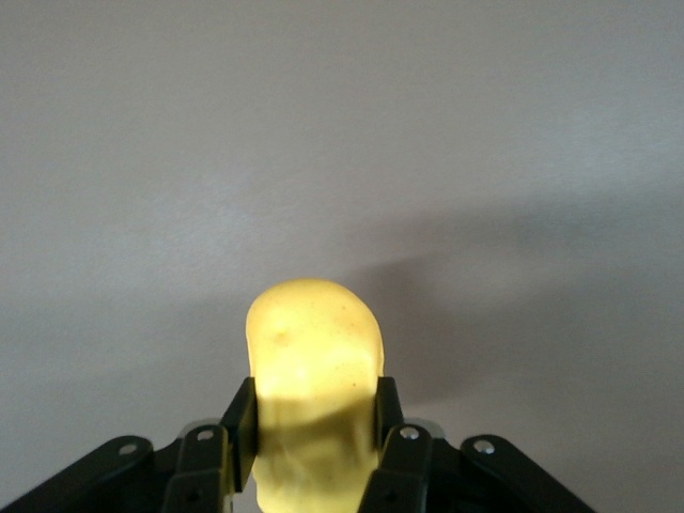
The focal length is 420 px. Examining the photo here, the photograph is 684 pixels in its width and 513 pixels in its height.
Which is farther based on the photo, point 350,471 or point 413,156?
point 413,156

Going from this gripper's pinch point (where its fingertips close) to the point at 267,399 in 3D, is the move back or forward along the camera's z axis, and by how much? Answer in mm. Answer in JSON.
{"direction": "back", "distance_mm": 20}

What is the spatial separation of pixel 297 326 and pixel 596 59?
24.4cm

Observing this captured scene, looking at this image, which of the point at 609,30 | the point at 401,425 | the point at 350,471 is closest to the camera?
the point at 401,425

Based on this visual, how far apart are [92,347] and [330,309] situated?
0.679ft

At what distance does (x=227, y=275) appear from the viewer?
267 millimetres

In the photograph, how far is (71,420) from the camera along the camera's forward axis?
0.277m

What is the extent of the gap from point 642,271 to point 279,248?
22.5cm

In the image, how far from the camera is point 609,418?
0.258 metres

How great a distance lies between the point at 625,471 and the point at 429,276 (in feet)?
0.574

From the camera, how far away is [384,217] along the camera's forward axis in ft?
0.852

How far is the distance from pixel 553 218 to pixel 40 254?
0.332 m

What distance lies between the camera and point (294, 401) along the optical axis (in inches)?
5.53

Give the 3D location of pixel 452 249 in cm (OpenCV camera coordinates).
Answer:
(6.7, -0.7, 25.8)

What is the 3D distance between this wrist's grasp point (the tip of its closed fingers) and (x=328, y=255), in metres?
0.118

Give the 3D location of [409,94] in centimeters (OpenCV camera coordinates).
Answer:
(4.0, -10.3, 25.5)

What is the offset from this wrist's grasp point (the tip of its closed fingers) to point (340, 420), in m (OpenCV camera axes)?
(0.009, -0.008, -0.024)

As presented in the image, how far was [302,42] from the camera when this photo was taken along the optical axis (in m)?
0.258

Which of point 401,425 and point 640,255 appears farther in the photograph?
point 640,255

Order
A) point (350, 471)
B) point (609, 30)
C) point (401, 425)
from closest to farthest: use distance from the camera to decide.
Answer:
point (401, 425) → point (350, 471) → point (609, 30)

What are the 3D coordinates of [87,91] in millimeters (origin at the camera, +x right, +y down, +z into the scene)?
(-168, -110, 267)

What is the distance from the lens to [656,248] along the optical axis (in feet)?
0.823

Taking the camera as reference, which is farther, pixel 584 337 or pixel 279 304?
pixel 584 337

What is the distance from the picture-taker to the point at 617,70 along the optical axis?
0.811ft

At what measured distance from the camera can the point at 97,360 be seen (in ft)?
0.900

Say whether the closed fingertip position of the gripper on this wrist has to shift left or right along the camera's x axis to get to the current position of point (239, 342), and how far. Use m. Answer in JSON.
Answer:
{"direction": "left", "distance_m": 0.058}

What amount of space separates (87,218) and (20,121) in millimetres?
77
